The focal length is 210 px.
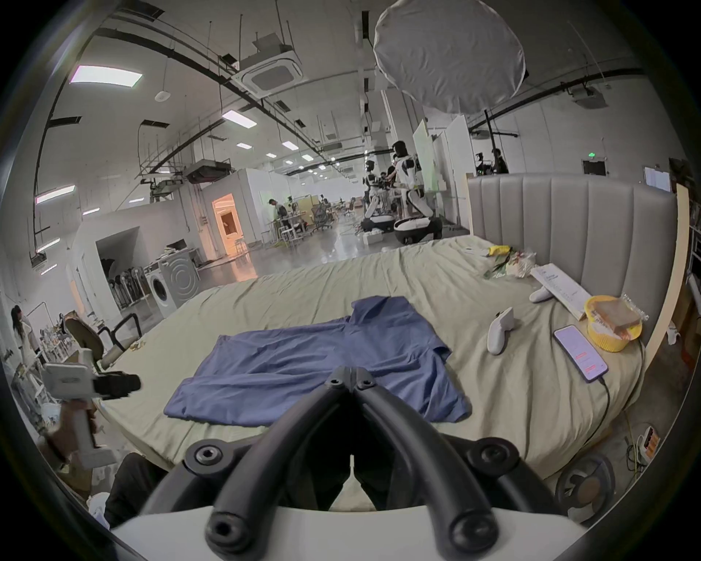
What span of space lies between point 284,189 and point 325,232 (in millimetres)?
2687

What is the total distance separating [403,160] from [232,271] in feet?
13.848

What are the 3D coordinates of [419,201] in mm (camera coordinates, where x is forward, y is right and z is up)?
(2769, 997, 1158)

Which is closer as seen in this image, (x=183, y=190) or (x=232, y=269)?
(x=232, y=269)

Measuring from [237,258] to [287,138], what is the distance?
462.1 cm

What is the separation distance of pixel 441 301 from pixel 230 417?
605mm

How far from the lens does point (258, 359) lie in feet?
1.581

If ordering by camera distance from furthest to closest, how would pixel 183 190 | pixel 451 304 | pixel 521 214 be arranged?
1. pixel 183 190
2. pixel 521 214
3. pixel 451 304

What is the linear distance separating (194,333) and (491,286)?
1123 mm

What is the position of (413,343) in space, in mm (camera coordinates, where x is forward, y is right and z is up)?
(438, 142, -141)

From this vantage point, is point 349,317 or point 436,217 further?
point 436,217

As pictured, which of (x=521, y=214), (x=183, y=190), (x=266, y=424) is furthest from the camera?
(x=183, y=190)

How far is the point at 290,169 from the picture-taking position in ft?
22.236

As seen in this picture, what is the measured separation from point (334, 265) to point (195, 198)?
7940mm

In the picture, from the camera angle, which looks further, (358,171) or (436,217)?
(358,171)

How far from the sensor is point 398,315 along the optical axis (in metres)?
0.540

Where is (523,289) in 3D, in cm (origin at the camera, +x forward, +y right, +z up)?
(49.2, 53.0, -2.7)

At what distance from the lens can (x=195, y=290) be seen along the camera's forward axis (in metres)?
2.423

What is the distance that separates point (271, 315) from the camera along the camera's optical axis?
2.352 ft

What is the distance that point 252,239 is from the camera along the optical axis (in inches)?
268.29

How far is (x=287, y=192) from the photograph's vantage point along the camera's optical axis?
22.502 ft

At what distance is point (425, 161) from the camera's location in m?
3.513

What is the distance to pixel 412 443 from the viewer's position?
0.052m
